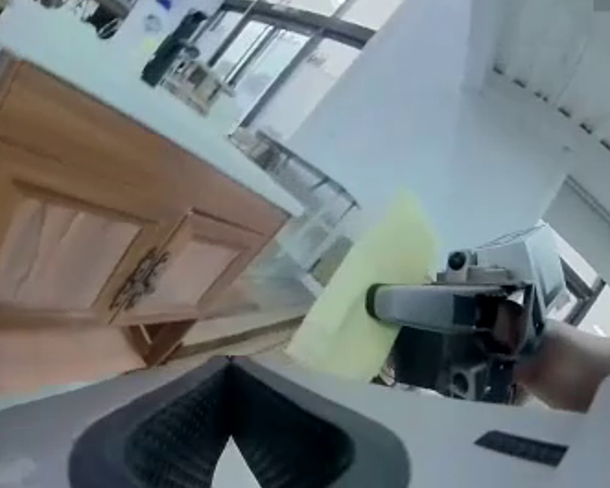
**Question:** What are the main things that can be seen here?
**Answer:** A wooden cabinet with a pale top, a yellow sheet of material, a gripper-like device with a camera, part of a hand or arm, dark gripper fingers, windows and white walls.

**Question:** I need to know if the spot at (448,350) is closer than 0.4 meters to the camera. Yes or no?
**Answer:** yes

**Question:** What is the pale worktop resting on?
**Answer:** The pale worktop is on top of a wooden cabinet.

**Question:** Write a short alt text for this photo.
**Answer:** Tilted gripper-camera view of a second gripper-like device by a yellow sheet, with a wooden cabinet and bright windows behind.

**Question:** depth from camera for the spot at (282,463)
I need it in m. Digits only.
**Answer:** 0.082

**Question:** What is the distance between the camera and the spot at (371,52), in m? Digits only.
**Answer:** 2.856

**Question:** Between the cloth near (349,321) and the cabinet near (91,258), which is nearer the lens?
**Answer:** cloth

